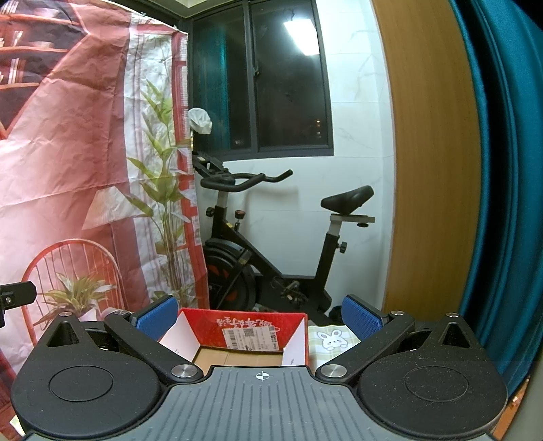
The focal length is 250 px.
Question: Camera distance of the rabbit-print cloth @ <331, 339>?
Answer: 63.7 cm

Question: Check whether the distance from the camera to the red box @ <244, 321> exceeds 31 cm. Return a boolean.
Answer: True

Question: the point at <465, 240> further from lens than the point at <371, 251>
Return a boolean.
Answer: False

